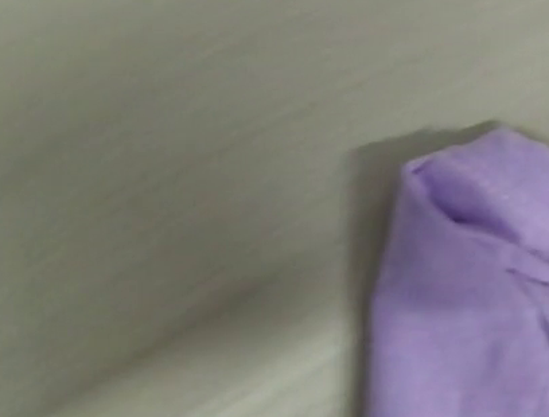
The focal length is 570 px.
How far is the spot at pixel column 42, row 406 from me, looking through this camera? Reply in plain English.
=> I'd estimate 11.8 cm.
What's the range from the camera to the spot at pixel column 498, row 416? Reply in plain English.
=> 13.6 cm or so.
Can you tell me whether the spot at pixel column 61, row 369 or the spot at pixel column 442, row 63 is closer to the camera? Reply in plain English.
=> It looks like the spot at pixel column 61, row 369 is nearer.
